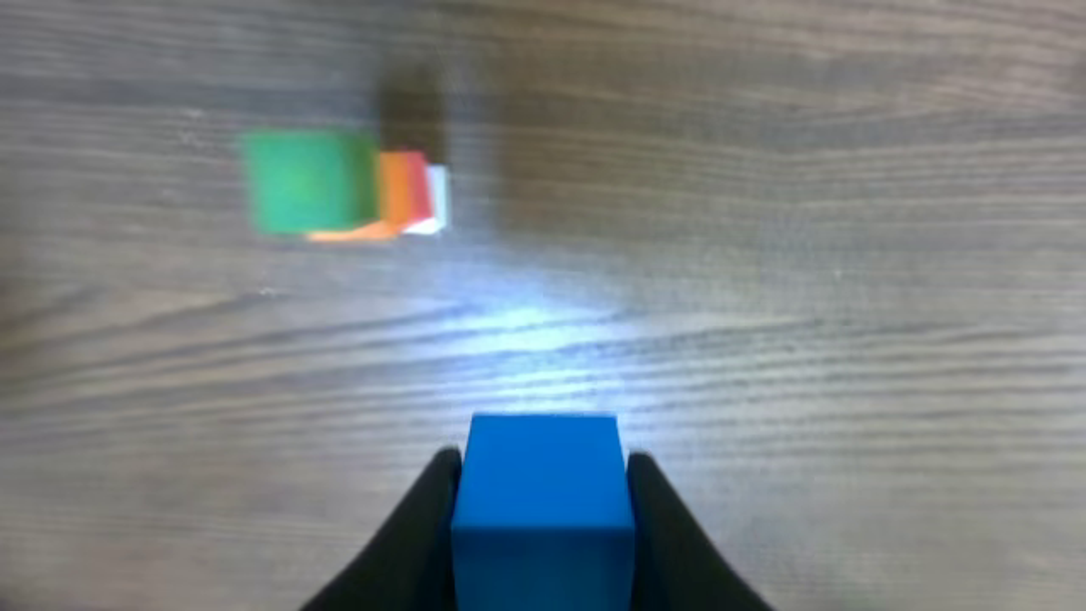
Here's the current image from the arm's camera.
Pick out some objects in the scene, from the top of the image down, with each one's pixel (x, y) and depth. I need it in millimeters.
1. white block: [436, 173]; 227 mm
2. orange block: [397, 185]; 185 mm

